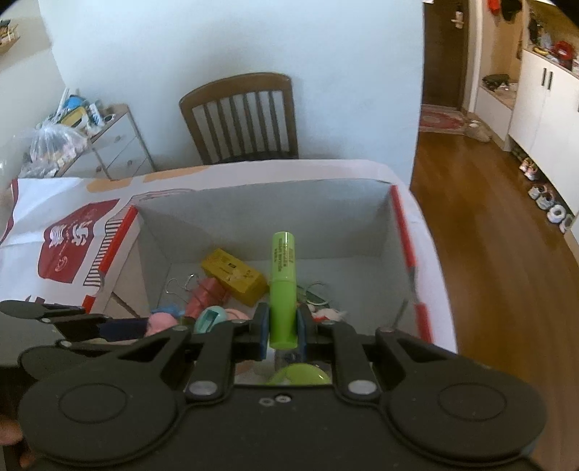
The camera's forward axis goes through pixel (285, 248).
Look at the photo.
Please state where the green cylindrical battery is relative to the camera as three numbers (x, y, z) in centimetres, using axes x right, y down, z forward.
-0.1, 2.1, 14.2
